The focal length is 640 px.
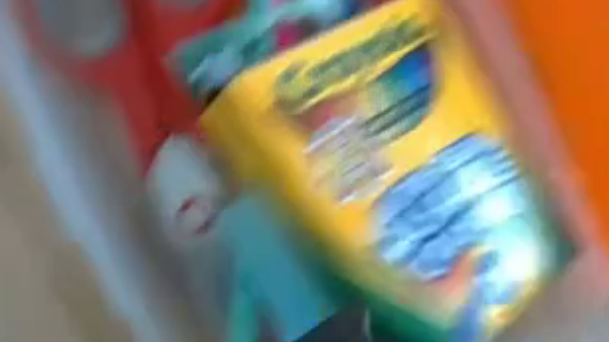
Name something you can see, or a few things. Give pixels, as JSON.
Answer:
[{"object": "pack", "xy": [392, 188]}]

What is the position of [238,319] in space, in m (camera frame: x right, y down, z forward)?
(-0.018, 0.043, 0.191)

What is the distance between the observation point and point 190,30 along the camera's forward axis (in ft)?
0.69

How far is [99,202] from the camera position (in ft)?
0.67

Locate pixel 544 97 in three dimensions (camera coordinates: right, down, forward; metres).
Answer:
(0.088, -0.028, 0.226)

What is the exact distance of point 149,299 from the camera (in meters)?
0.20

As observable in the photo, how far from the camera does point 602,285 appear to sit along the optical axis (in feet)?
0.72

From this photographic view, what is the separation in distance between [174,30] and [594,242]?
0.526 feet

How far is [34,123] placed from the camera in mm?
205

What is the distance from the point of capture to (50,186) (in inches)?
8.00

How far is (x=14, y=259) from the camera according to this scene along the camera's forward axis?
0.656 feet

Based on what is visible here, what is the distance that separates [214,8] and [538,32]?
0.11 m

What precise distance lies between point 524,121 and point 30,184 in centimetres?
15.9

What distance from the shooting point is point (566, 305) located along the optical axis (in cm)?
21.8

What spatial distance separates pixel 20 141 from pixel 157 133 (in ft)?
0.12
